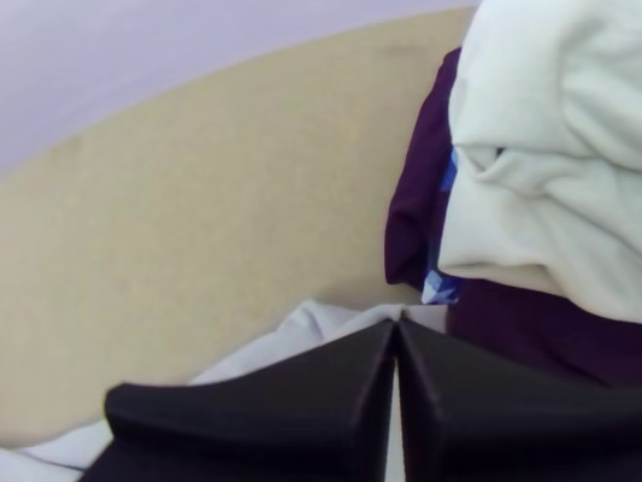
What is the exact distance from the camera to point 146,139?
30.5 cm

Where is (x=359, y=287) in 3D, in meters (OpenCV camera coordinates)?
(0.022, 0.027, 0.237)

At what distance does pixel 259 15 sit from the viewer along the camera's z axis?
15.44 inches

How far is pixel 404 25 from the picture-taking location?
1.020 ft

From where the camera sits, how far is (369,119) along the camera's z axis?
27.9 cm

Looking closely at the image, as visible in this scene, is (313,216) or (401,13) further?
(401,13)

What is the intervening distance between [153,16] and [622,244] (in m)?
0.440

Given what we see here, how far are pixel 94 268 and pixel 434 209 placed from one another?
23.8 centimetres

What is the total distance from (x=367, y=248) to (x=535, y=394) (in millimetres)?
199

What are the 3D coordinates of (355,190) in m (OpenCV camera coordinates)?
(0.022, -0.031, 0.260)

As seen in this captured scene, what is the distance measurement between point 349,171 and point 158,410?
0.768 ft

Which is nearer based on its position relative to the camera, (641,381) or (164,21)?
(641,381)

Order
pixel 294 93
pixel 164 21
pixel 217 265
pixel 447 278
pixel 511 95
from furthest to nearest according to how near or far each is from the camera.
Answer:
pixel 164 21 > pixel 294 93 > pixel 217 265 > pixel 447 278 > pixel 511 95

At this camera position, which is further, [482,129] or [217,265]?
[217,265]

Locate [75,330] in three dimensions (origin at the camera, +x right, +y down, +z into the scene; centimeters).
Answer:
(-18.0, 6.5, 25.6)

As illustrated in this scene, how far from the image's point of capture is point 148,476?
39 mm

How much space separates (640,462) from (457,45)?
0.330 metres

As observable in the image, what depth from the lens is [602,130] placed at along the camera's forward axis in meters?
0.108

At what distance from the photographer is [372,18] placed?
1.096 feet

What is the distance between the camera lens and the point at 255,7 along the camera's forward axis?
0.384 m

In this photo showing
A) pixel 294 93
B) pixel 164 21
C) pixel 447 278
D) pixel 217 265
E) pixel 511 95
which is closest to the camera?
pixel 511 95

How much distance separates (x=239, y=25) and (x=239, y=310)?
312 millimetres

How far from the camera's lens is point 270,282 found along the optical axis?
0.247 meters
